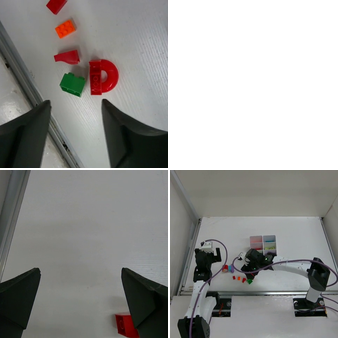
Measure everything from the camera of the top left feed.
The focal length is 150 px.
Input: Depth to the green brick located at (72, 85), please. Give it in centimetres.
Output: Approx. 19.8 centimetres.
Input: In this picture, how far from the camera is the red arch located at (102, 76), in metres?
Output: Approx. 0.217 metres.
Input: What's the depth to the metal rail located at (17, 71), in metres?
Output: Approx. 0.242 metres.
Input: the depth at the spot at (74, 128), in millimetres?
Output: Approx. 256 millimetres.
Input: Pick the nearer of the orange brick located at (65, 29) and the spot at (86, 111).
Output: The orange brick located at (65, 29).
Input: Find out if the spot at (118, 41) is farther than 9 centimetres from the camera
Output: Yes.
